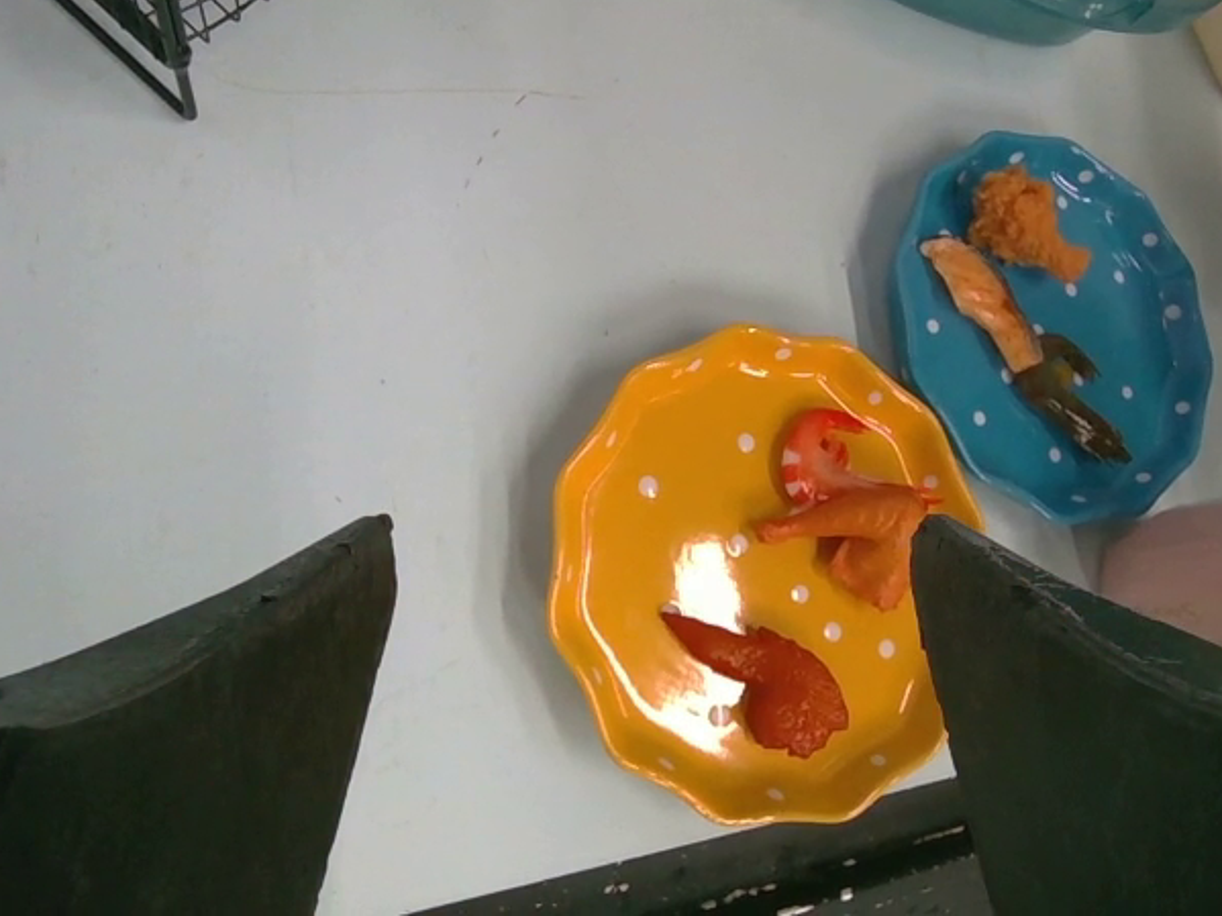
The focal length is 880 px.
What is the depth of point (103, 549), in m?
0.285
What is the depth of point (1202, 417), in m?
0.448
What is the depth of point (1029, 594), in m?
0.104
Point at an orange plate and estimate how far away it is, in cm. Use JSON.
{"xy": [670, 482], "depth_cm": 35.3}
